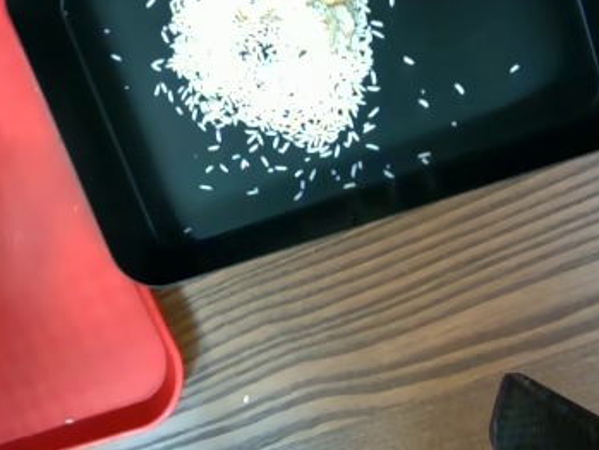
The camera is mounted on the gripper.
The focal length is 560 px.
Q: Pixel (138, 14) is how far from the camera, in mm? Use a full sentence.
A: The camera sees pixel (138, 14) at a depth of 292 mm.
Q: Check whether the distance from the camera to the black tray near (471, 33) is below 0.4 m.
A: Yes
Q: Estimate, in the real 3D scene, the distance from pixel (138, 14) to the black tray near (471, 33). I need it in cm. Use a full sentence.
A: The straight-line distance between pixel (138, 14) and the black tray near (471, 33) is 17.4 cm.
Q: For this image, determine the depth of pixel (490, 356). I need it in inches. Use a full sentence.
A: The depth of pixel (490, 356) is 13.0 in.
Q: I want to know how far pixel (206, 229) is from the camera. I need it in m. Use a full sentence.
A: From the viewpoint of this photo, pixel (206, 229) is 0.323 m away.
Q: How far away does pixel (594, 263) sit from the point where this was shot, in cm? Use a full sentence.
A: Pixel (594, 263) has a depth from the camera of 31.1 cm.
